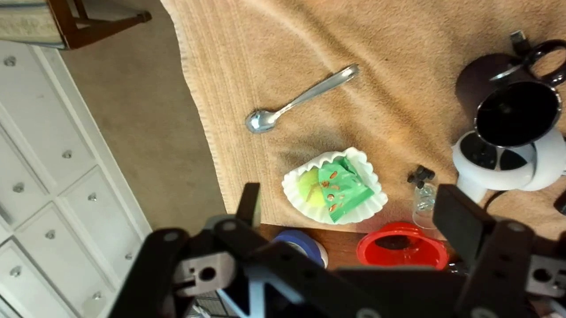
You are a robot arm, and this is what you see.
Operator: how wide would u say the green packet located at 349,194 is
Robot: 66 millimetres
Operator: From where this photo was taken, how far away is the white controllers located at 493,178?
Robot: 390 millimetres
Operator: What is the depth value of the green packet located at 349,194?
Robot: 506 millimetres
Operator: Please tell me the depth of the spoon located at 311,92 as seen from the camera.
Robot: 482 millimetres
